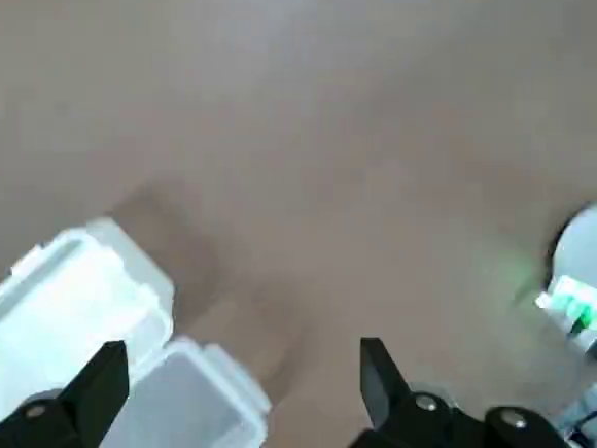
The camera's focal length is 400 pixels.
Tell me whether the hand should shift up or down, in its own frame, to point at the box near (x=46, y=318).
down
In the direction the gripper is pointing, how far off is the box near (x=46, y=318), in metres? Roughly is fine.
roughly 0.32 m
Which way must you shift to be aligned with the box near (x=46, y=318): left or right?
left
